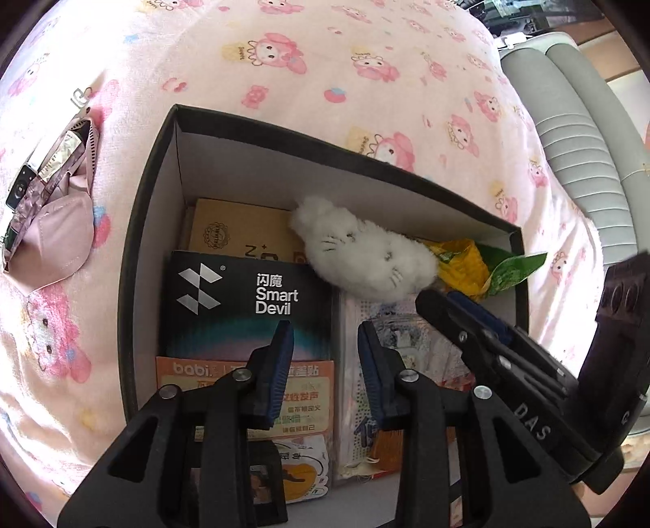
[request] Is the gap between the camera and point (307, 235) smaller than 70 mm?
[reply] no
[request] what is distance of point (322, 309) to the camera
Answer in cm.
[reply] Close to 15.8 cm.
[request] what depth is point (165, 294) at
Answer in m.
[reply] About 0.117 m from the camera.
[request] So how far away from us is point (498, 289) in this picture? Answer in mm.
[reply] Estimated at 173 mm.
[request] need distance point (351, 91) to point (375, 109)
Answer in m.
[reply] About 0.036 m.
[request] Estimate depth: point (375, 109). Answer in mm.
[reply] It's roughly 252 mm from the lens.
